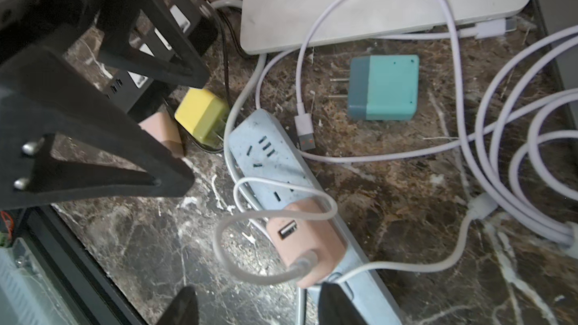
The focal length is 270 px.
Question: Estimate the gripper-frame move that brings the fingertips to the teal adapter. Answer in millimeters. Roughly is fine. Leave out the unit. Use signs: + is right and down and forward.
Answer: [87, -44, 132]

